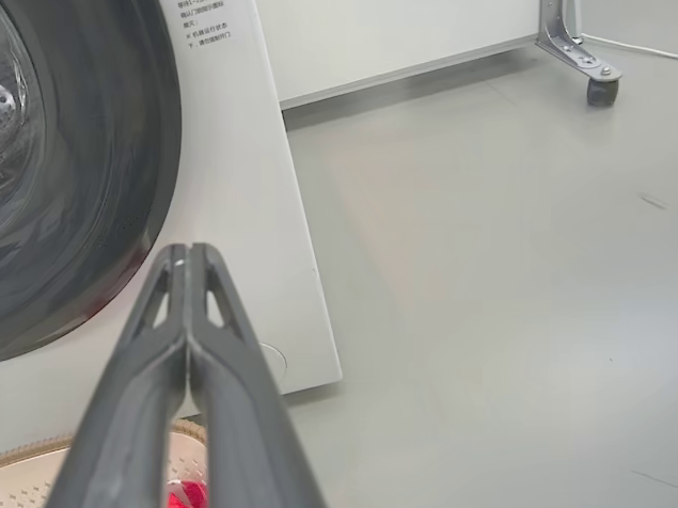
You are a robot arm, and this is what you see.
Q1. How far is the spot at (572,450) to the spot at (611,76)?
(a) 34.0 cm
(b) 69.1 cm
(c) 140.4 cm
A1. b

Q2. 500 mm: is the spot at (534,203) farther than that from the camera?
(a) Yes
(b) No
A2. a

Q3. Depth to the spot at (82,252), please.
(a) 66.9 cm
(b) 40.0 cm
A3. b

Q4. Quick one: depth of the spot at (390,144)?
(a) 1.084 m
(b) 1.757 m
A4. a

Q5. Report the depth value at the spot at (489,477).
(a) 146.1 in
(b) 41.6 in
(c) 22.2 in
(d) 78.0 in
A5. c

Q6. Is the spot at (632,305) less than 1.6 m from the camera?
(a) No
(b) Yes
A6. b

